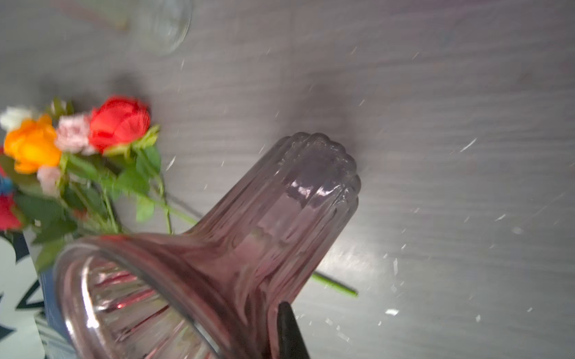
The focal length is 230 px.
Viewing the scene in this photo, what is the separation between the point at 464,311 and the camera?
26.7 cm

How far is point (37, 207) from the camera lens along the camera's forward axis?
32.8 centimetres

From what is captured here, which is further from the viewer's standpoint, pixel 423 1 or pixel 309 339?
pixel 309 339

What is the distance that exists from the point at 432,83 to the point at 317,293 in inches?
10.03

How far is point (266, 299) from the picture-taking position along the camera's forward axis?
8.8cm

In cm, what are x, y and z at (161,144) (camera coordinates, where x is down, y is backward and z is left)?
(-4.7, -31.1, 18.0)

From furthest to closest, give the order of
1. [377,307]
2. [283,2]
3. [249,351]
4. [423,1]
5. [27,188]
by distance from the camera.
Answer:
[27,188] > [377,307] > [283,2] > [423,1] > [249,351]

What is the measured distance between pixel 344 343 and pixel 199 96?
0.357 metres

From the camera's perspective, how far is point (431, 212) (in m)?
0.252

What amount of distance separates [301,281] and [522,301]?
0.270 m

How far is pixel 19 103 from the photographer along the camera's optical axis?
1.182 ft

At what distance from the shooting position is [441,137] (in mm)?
235

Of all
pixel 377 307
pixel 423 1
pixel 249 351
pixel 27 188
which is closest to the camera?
pixel 249 351

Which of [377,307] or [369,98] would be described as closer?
[369,98]

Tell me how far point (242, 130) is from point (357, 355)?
31.4cm

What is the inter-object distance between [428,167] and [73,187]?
492mm

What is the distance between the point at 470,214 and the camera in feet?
0.803

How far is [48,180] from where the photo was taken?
313 millimetres

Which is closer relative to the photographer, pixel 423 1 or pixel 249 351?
pixel 249 351

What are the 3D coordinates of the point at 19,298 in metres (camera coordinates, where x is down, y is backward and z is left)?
(0.270, -0.488, 0.648)

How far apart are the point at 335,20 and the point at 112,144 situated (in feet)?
0.957

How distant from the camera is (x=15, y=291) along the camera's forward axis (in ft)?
1.578

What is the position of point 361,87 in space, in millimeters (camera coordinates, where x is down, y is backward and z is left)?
(-86, -240, -72)
